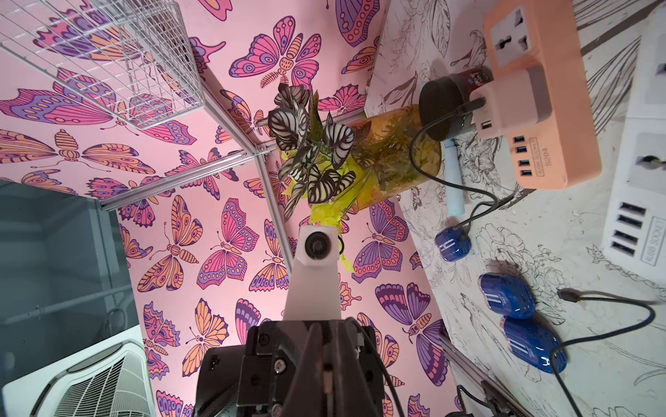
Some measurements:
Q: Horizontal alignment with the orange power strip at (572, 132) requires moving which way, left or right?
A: right
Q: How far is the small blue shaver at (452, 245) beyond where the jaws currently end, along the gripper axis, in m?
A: 0.281
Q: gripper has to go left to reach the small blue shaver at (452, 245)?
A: No
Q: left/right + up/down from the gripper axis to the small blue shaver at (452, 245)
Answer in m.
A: right 0.220; down 0.159
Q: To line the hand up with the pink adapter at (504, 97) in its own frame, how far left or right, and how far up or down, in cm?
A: right 13.6; up 7.6
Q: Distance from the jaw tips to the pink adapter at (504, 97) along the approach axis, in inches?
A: 5.3
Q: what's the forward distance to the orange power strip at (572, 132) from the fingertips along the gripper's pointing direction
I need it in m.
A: 0.130
